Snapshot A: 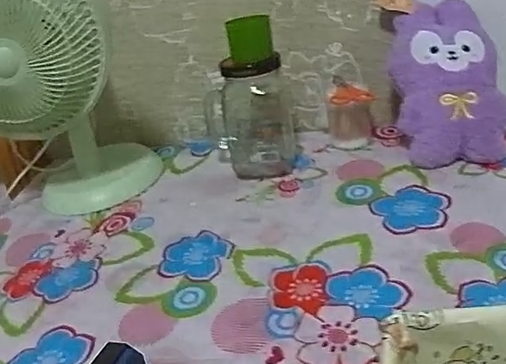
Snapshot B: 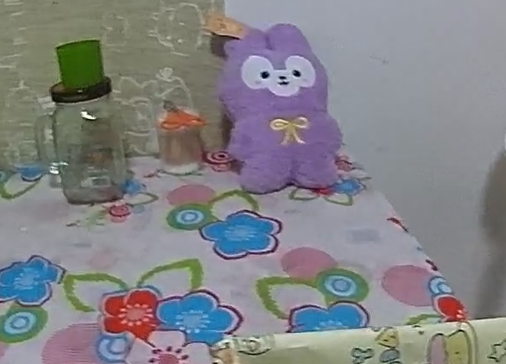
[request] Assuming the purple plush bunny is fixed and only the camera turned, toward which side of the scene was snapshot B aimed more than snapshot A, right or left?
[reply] right
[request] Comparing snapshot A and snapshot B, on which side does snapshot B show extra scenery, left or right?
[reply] right
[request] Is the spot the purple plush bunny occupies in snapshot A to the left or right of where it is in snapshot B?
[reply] right
